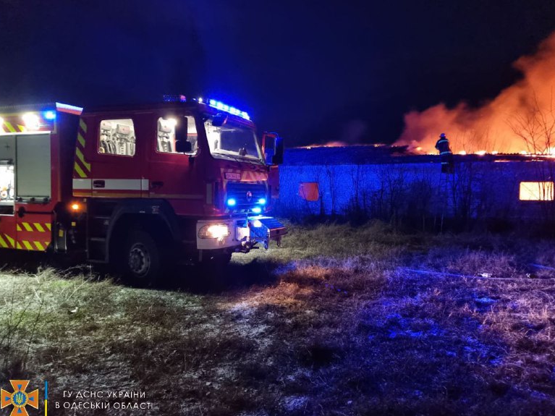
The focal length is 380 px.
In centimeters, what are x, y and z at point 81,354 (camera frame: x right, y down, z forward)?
(-195, 145, 383)

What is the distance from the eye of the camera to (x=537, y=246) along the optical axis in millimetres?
9504

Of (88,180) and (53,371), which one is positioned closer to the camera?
(53,371)

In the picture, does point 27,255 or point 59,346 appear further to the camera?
point 27,255

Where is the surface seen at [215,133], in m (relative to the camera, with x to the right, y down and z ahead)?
(-0.97, -1.18, 6.07)

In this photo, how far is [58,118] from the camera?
6489mm

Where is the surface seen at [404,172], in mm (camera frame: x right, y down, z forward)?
(4777, -1340, 14454)

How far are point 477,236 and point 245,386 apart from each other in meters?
10.3

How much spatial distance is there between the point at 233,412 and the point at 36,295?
12.6ft

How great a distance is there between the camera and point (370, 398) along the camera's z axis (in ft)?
9.62

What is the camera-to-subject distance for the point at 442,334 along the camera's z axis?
430cm

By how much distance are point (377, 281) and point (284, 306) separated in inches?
78.4

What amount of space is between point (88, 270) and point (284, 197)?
1024cm

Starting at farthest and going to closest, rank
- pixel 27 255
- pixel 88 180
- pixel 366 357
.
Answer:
pixel 27 255, pixel 88 180, pixel 366 357

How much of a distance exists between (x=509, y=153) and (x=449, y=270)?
349 inches

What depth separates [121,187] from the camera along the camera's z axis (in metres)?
6.15

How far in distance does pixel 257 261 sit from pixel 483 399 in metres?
5.57

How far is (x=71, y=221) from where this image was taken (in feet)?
21.5

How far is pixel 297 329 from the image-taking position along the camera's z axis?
4.46 m

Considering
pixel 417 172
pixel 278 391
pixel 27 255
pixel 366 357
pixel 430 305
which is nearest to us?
pixel 278 391

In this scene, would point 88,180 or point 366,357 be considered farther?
point 88,180

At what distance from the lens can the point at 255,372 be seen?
3450mm

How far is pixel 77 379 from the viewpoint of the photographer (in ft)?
11.0
